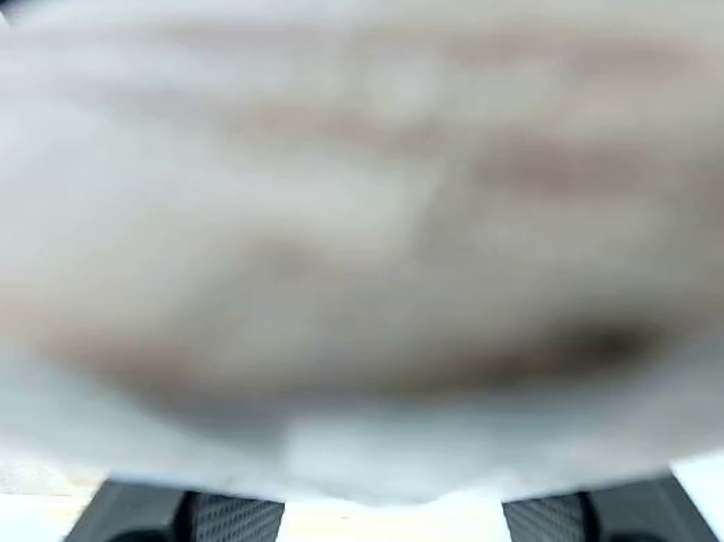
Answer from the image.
Taking 4.5 cm as the threshold, is pixel (242, 300) beyond it from the camera? Write 1 for yes and 0 for no.

1

what depth is pixel (225, 343) at
(Unit: cm) Leave out the unit.

6.4

From the camera's point of view, is pixel (641, 316) more than 10 cm away? Write 1 for yes and 0 for no.

0

Depth reading at pixel (302, 327), in cm? Leave out the unit.

6.4

What depth would a depth sensor at the camera report for pixel (449, 296), in cm? Leave out the unit.

6.5

